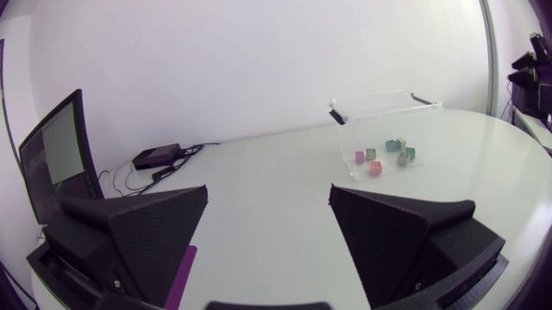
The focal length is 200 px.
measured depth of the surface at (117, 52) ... 71.6 cm
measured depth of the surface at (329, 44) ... 69.0 cm
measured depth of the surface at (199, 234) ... 38.7 cm
